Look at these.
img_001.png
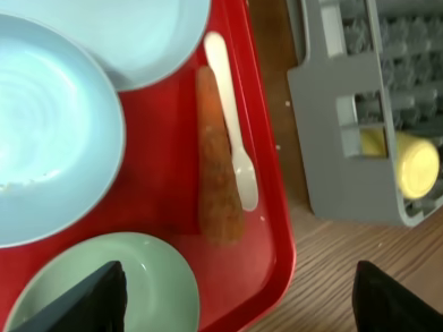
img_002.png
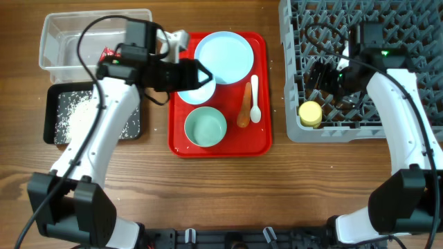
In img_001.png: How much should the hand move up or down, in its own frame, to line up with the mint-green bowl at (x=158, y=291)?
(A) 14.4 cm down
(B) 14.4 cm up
(A) 14.4 cm down
